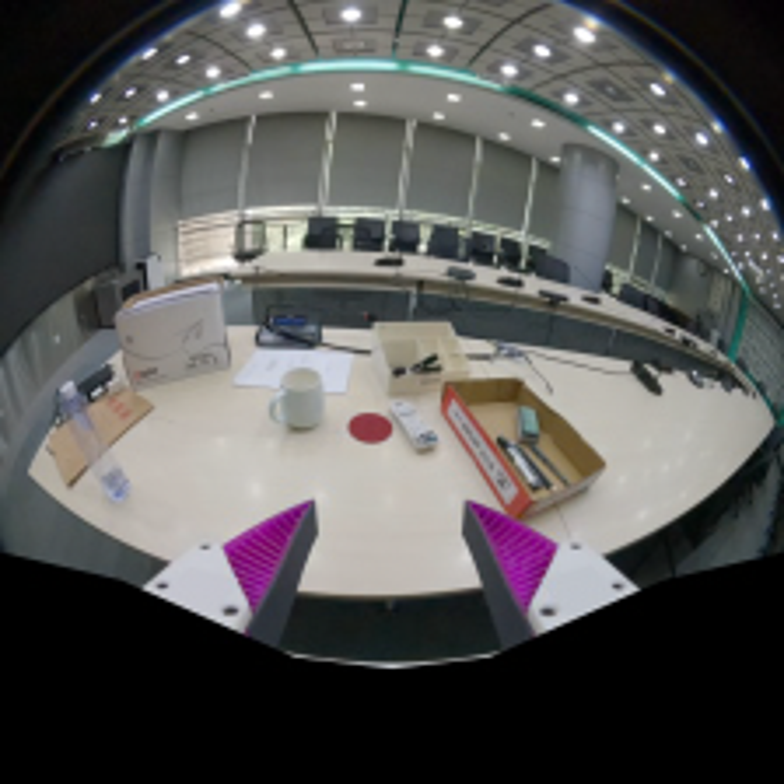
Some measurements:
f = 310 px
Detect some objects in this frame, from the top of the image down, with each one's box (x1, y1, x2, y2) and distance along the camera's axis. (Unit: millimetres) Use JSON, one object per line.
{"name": "black office chair", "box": [354, 217, 385, 252], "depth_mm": 3505}
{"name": "black office chair", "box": [304, 217, 343, 248], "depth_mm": 3964}
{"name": "black office chair", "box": [388, 220, 420, 252], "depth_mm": 4867}
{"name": "black office chair", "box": [231, 220, 266, 262], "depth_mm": 4053}
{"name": "black office chair", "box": [427, 224, 458, 259], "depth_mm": 4819}
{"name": "black office chair", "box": [469, 231, 497, 266], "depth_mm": 5274}
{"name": "black office chair", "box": [497, 238, 522, 273], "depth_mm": 5522}
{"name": "black office chair", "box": [536, 256, 570, 284], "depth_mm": 3095}
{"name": "white box", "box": [116, 284, 231, 388], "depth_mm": 601}
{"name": "black office chair", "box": [620, 284, 644, 312], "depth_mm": 3038}
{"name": "white box", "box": [371, 322, 469, 396], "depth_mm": 767}
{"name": "white paper sheet", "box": [234, 350, 354, 396], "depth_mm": 763}
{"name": "white mug", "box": [270, 368, 326, 430], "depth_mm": 546}
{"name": "white remote control", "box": [392, 399, 438, 452], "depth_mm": 621}
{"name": "teal eraser", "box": [518, 406, 539, 444], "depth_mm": 647}
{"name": "red coaster", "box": [350, 413, 392, 444], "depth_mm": 622}

